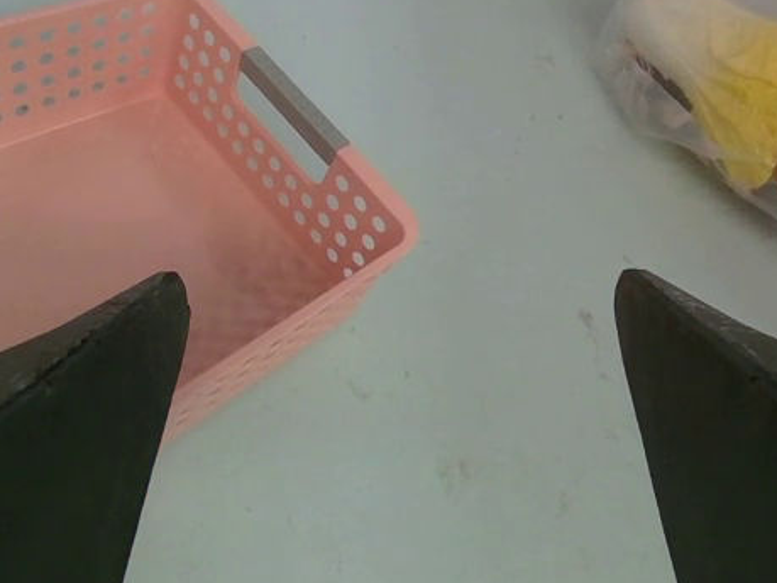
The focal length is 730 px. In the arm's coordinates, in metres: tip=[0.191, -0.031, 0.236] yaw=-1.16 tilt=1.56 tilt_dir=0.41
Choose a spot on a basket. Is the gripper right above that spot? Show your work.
Basket: at (285, 158)
Where the gripper would land: (229, 549)
Offset right in the picture ≈ -0.005 m, ignoring height (the point only appears right of the landing spot because of the viewpoint)
Offset up in the picture ≈ 0.186 m
Picture right, in the arm's axes = (cos(yaw), sin(yaw)) = (cos(-1.16), sin(-1.16)) = (0.399, -0.917)
Picture up, in the arm's axes = (-sin(yaw), cos(yaw)) = (0.917, 0.399)
Move = offset right · picture right + offset up · picture up = -0.005 · (0.399, -0.917) + 0.186 · (0.917, 0.399) = (0.169, 0.079) m
Target = tip + move = (0.191, -0.031) + (0.169, 0.079) = (0.360, 0.048) m
Distance to move = √(0.169² + 0.079²) = 0.187 m
Lined up (within 0.02 m)? 0.187 ≥ 0.02, so no
